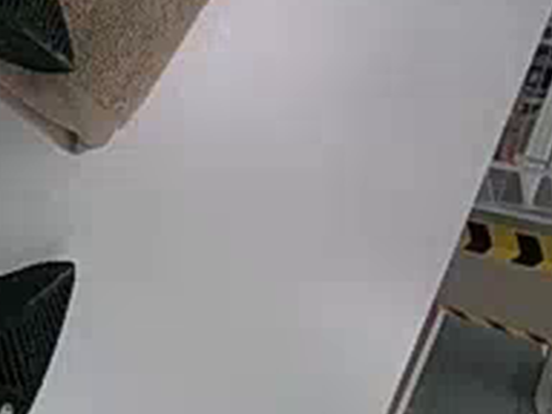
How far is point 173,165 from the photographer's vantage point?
26.1 centimetres

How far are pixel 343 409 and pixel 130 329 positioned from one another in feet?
0.788

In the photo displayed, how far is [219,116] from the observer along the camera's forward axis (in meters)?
0.277

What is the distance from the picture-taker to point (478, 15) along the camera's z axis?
1.667ft

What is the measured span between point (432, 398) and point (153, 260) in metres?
3.514

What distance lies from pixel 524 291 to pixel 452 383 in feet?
4.588

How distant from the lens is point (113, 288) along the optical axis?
250 millimetres

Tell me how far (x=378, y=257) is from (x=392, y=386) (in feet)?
0.462

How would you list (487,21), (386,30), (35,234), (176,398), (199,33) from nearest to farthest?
(35,234) < (199,33) < (176,398) < (386,30) < (487,21)

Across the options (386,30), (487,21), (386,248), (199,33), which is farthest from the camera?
(487,21)

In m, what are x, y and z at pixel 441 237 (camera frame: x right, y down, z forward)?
(0.145, 0.026, 0.545)

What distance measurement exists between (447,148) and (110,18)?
0.359 metres

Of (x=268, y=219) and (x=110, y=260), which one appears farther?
(x=268, y=219)

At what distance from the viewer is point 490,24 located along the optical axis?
539 mm

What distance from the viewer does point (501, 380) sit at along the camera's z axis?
479.3 cm

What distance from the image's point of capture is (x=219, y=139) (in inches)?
11.04

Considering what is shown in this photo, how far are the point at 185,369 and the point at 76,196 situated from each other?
111mm

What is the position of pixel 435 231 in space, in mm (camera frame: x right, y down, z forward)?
(137, 21, 533)

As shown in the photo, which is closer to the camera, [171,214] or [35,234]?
[35,234]

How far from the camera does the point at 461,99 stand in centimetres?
52.0

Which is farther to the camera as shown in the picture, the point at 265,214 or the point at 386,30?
the point at 386,30

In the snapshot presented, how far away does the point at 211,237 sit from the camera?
0.291 metres

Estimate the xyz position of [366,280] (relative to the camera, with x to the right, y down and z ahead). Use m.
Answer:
(0.064, 0.051, 0.440)
